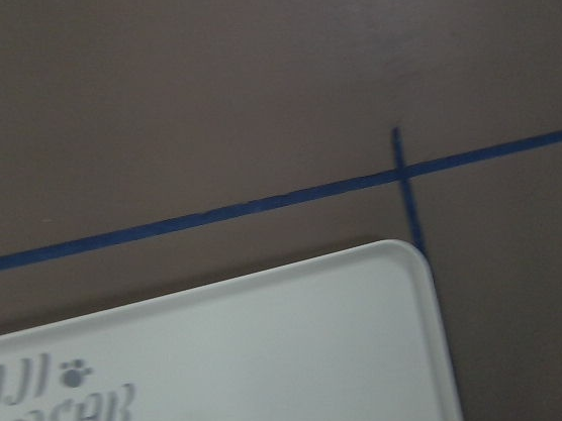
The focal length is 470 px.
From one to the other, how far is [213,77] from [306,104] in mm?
78

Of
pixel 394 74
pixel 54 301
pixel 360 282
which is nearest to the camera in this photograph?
pixel 54 301

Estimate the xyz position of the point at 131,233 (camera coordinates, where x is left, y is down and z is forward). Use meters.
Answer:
(0.110, 0.017, 0.351)

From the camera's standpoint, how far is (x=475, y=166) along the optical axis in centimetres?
40.2

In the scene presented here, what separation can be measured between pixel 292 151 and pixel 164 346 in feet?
0.582

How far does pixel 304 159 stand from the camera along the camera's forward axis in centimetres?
37.9

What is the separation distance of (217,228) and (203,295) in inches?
2.01

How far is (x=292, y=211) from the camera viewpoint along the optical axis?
0.372 meters

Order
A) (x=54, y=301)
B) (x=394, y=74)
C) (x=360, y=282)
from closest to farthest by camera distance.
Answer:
(x=54, y=301), (x=360, y=282), (x=394, y=74)

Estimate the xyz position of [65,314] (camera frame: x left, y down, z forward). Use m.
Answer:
(0.153, 0.074, 0.336)

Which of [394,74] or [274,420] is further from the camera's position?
[394,74]

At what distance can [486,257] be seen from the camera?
393mm

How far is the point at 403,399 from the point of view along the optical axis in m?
0.364

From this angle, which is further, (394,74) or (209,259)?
(394,74)

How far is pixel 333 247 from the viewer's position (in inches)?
14.68

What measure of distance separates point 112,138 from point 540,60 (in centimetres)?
38.1

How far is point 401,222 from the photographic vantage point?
385mm

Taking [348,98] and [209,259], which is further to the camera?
[348,98]

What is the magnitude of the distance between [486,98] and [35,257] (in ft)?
1.273

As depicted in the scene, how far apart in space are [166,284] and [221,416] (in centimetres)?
10.4

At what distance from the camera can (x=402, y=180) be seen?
39.0 cm

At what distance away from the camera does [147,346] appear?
0.341 m

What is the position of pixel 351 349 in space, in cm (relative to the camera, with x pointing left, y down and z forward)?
(-5.4, 10.8, 36.3)
